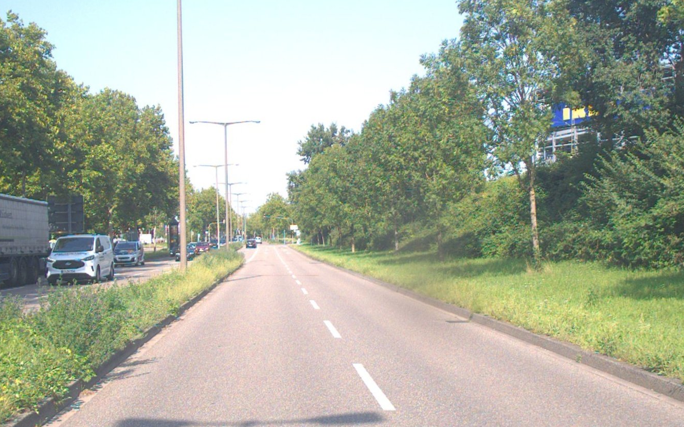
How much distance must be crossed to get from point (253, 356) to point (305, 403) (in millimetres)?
3389

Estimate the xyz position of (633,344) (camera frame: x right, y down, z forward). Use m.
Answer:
(3.53, 1.51, 10.09)

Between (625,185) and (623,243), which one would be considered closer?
(623,243)

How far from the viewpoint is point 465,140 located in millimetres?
25406

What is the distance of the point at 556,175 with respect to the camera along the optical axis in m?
43.2

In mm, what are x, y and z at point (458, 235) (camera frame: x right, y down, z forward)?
(7150, 1269, 51000)

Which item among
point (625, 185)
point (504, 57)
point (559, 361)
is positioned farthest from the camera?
point (625, 185)

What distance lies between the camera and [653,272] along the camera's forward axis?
21.1 m

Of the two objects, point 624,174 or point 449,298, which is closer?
point 449,298

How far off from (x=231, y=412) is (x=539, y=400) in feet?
10.2

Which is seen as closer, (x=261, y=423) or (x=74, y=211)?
(x=261, y=423)

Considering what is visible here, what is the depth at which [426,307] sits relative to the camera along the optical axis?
20557 millimetres

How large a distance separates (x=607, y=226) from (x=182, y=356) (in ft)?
65.3

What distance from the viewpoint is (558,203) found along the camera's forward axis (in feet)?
133

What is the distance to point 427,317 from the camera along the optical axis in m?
17.7

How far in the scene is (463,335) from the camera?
14264mm

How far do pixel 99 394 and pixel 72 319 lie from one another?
53.8 inches

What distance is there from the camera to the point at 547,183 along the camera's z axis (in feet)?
141

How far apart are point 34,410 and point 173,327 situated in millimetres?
8575

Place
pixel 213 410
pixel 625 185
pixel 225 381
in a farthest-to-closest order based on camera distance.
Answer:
pixel 625 185
pixel 225 381
pixel 213 410

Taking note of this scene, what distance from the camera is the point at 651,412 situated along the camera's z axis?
25.6 feet

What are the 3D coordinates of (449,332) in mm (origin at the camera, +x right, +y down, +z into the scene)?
(1916, 2023, 14727)

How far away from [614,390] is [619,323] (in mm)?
3102
